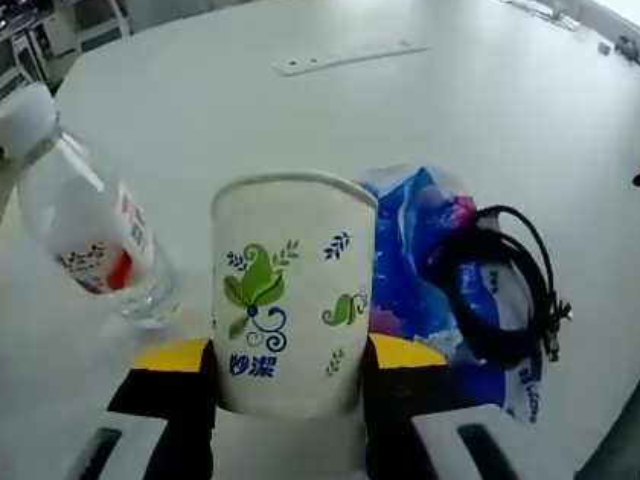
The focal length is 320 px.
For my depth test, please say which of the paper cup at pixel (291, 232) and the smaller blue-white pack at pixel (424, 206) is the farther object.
smaller blue-white pack
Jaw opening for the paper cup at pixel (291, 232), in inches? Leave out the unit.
2.1
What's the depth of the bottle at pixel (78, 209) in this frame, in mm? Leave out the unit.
123
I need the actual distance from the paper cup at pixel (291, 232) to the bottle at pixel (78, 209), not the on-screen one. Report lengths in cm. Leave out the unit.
9.9
